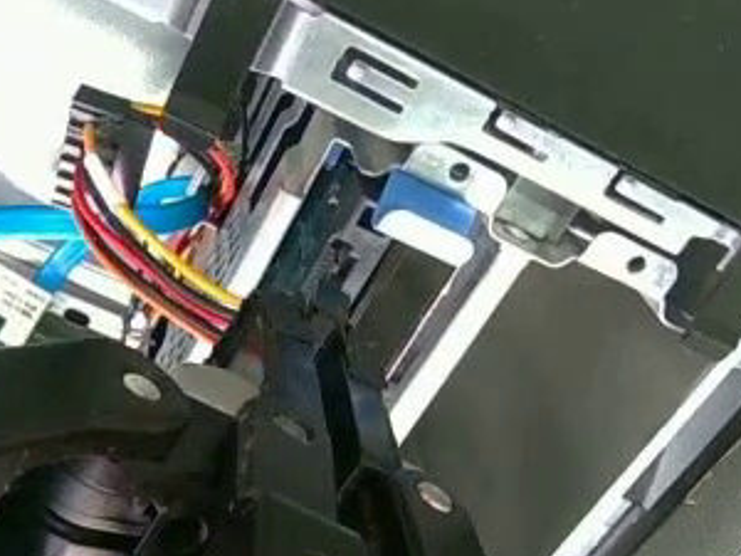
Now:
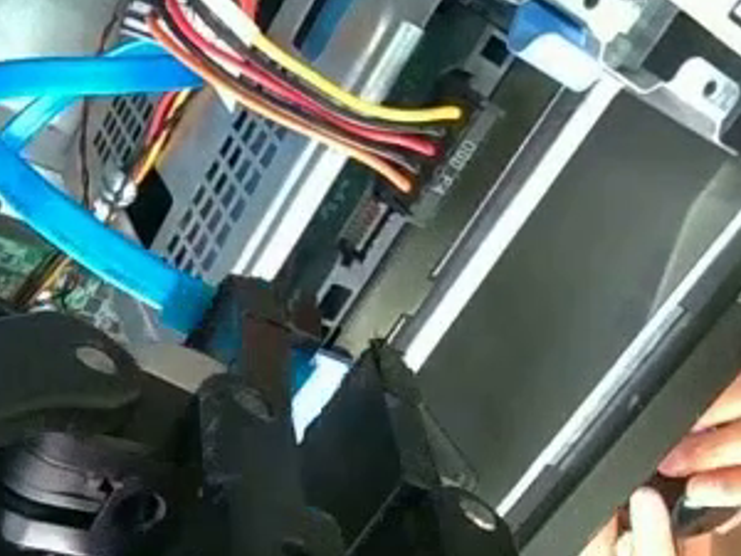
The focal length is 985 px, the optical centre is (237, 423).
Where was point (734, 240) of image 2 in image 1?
[683, 433]
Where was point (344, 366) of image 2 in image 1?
hidden
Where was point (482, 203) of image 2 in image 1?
[390, 370]
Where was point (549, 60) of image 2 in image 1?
[410, 233]
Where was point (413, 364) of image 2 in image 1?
hidden
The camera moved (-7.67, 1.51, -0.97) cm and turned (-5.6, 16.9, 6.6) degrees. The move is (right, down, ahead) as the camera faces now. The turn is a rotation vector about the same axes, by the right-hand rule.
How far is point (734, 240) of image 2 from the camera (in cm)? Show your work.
In image 1: (683, 433)
Lens distortion: small
With the camera's turn undone = (683, 433) rotated by (5.6, -16.9, -6.6) degrees = (361, 308)
Disparity in x = 361 - 734 = -373 px
Pixels from centre = 361 - 237 = 124 px
Depth = (focal length × move right - pixels from centre × move ahead) / disparity = (985 × (-7.67) - 124 × (-0.97)) / (-373) = (-7554.95 - (-120.28)) / (-373) = -7434.67 / (-373) = 19.9 cm
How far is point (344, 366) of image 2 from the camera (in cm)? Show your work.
In image 1: hidden, so can't triangulate
Depth ≈ 20.0 cm
